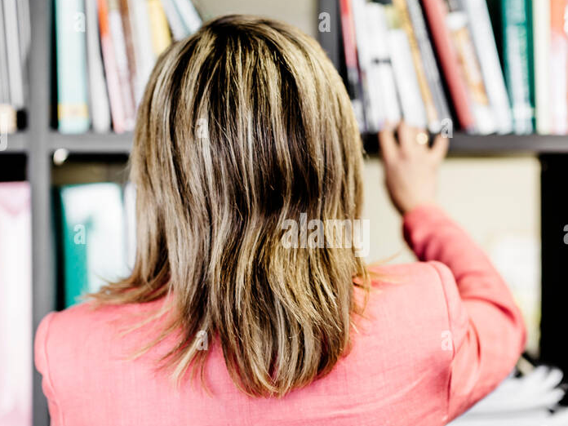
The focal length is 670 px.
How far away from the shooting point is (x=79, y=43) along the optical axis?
98 centimetres

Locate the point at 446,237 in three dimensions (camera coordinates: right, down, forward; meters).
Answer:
(0.22, 0.03, 0.90)

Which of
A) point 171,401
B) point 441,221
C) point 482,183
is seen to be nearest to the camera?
point 171,401

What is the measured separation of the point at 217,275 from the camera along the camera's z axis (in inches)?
28.8

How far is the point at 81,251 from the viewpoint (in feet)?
3.18

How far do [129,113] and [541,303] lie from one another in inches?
31.4

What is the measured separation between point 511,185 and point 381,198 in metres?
0.28

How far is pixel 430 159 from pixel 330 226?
0.25m

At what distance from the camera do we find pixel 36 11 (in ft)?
3.16

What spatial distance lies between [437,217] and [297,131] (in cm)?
29

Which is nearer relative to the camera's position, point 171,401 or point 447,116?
point 171,401

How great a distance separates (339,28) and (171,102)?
32 centimetres

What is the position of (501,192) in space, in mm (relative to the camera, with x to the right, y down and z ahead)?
(474, -45, 1439)

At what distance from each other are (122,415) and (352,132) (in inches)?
16.2

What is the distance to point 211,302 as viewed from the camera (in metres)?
0.73

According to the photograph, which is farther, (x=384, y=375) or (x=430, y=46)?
(x=430, y=46)

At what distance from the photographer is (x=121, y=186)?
3.28 feet

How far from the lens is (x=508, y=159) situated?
141 centimetres

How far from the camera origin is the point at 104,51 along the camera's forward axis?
985 millimetres

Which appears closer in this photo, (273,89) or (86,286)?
(273,89)

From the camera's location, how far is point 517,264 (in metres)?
1.39

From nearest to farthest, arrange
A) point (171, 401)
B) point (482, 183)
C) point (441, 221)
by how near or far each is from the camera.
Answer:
point (171, 401)
point (441, 221)
point (482, 183)

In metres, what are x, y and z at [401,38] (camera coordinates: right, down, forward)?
(0.17, -0.25, 0.98)
